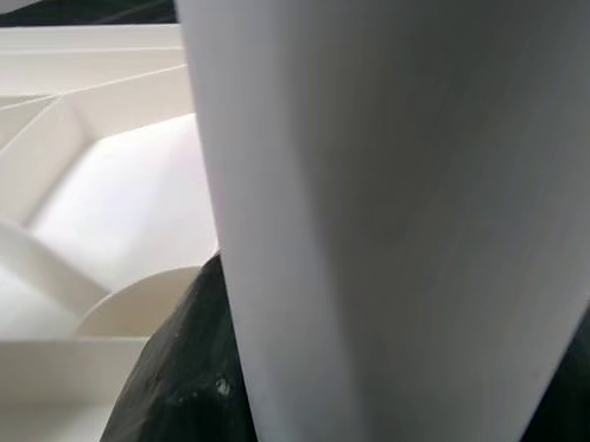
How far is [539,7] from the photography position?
38mm

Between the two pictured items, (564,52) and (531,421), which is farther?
(531,421)

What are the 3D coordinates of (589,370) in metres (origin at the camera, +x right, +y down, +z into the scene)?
(0.036, 0.018, 0.058)

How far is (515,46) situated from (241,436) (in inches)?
2.17

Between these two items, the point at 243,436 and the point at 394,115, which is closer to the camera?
the point at 394,115

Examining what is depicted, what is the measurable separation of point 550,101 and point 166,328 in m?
0.05

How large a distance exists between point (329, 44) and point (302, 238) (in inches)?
0.81

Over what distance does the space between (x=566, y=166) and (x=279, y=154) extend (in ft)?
0.10

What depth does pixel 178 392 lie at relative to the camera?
0.189 ft

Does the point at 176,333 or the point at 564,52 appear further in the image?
the point at 176,333

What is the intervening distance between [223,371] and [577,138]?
0.05 m

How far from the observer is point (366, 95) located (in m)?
0.04

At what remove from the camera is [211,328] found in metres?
0.06

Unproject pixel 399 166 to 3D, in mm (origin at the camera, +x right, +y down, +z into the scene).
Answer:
(10, -5, 45)

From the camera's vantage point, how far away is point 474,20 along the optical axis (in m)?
0.04

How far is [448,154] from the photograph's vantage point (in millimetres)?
44

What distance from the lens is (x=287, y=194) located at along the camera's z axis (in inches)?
1.99

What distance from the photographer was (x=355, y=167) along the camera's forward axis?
46 mm

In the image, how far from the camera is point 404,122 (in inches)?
1.69

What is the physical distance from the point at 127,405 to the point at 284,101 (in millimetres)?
41

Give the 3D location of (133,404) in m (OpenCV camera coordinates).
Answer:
(-0.019, 0.022, 0.060)
